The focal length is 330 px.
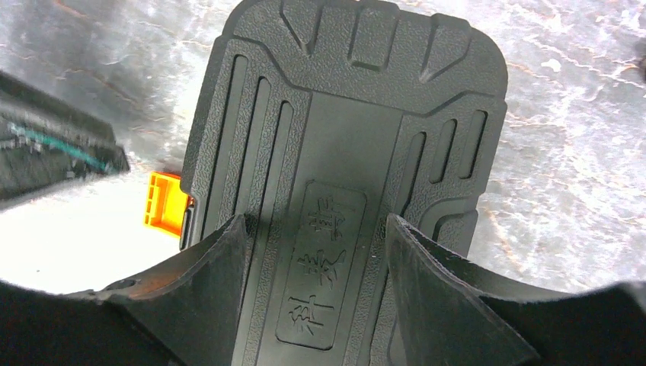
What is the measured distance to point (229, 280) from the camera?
0.354 feet

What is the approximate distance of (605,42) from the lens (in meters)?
0.205

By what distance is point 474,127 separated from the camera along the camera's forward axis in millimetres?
144

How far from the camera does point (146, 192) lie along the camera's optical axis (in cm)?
21.6

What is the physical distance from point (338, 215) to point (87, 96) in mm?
183

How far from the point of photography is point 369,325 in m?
0.155

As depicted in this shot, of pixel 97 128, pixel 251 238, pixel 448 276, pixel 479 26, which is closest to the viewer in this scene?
pixel 448 276

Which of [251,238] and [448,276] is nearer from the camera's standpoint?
[448,276]

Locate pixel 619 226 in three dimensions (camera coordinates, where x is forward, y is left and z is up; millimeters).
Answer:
(217, -199, -28)

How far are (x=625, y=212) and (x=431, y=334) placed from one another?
217mm

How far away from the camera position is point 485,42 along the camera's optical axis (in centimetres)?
14.1

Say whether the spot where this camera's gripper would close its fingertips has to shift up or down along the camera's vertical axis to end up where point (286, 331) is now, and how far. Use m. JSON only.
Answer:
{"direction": "down", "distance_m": 0.052}

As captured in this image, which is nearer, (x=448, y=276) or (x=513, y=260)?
(x=448, y=276)

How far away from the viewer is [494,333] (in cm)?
5.5

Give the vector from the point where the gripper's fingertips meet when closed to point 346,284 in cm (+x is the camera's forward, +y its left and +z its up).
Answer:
(0.4, -1.3, -2.9)

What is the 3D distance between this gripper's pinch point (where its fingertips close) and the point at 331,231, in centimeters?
0.8

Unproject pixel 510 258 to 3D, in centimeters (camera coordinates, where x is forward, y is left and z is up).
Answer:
(22.0, -12.7, -4.9)

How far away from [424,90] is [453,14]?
97mm

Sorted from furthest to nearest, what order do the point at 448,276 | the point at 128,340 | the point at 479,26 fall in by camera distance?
the point at 479,26 > the point at 448,276 > the point at 128,340

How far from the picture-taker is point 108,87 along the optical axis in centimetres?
20.9

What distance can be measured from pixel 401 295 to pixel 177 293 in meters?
0.078

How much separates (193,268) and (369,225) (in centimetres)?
8.5

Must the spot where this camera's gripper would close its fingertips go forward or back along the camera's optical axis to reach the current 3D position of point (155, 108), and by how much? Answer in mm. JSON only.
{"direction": "forward", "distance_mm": 61}

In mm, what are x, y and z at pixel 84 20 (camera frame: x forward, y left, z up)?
(205, 149, 103)

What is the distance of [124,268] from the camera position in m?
0.222

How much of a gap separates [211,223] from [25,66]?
0.577 ft

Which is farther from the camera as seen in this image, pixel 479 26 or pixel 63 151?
pixel 479 26
